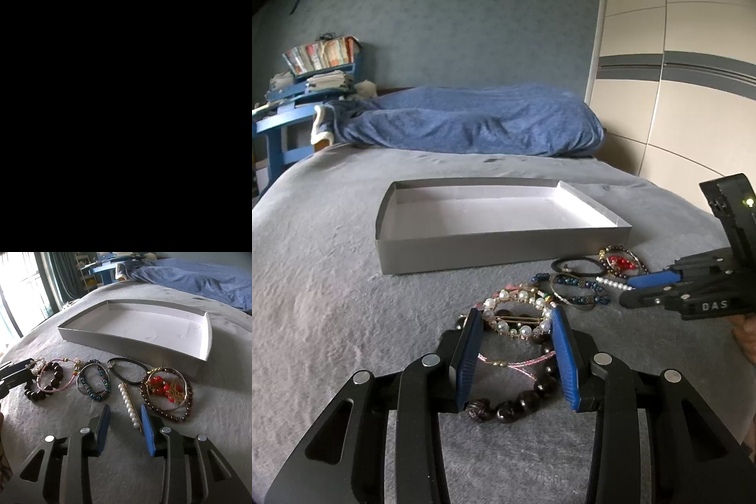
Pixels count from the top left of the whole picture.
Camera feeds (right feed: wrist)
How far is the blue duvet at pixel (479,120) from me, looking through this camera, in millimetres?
That's 949 mm.

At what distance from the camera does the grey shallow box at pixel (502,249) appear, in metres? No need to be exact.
Roughly 0.22 m.

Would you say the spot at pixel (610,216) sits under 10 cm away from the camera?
No

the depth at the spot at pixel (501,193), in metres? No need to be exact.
That's 0.39 m.

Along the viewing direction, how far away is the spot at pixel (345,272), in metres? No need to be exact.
Somewhere near 0.20 m.

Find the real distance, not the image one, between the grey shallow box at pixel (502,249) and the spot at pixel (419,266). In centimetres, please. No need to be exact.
The distance is about 8 cm.

